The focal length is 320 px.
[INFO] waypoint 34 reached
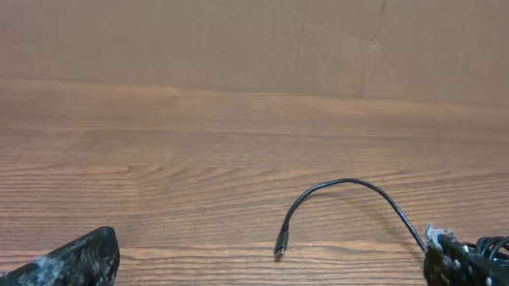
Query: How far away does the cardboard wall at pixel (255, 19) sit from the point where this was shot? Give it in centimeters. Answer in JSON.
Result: {"estimate_cm": 55.8}
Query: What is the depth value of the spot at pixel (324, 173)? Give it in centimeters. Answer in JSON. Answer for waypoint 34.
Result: {"estimate_cm": 41.2}
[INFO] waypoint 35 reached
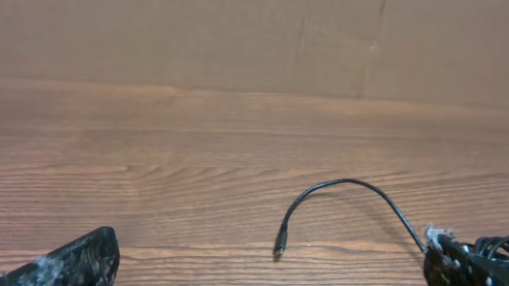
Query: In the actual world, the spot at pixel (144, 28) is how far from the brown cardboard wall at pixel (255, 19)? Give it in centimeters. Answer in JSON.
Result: {"estimate_cm": 19.4}
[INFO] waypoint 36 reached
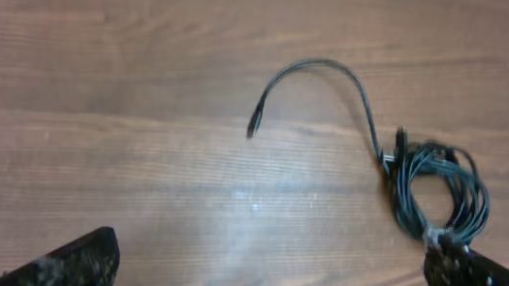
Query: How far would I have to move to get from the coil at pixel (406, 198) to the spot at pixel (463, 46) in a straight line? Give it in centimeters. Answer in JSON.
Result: {"estimate_cm": 27.5}
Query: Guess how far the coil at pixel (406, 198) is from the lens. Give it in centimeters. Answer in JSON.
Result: {"estimate_cm": 32.6}
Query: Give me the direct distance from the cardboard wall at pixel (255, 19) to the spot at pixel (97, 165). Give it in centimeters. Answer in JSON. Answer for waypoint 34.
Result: {"estimate_cm": 35.5}
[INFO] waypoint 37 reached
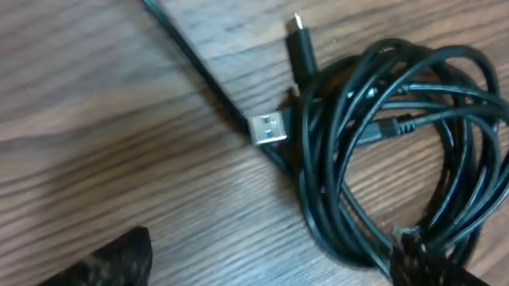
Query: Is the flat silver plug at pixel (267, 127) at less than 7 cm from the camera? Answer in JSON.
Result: {"estimate": false}
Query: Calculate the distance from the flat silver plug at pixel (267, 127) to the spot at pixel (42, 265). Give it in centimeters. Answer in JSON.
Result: {"estimate_cm": 11.0}
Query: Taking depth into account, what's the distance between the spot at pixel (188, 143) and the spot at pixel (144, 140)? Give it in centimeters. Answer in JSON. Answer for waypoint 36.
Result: {"estimate_cm": 4.4}
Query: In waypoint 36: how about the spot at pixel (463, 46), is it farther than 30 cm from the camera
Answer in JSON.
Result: {"estimate": true}
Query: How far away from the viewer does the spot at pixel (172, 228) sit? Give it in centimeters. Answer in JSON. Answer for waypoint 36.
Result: {"estimate_cm": 30.8}
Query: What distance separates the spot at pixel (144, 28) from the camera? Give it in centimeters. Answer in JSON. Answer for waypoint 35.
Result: {"estimate_cm": 55.3}
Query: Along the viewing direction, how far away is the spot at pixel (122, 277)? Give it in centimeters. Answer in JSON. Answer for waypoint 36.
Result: {"estimate_cm": 28.9}
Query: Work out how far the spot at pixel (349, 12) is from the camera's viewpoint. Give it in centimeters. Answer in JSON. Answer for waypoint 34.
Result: {"estimate_cm": 56.3}
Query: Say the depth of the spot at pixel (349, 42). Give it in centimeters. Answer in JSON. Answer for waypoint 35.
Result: {"estimate_cm": 59.2}
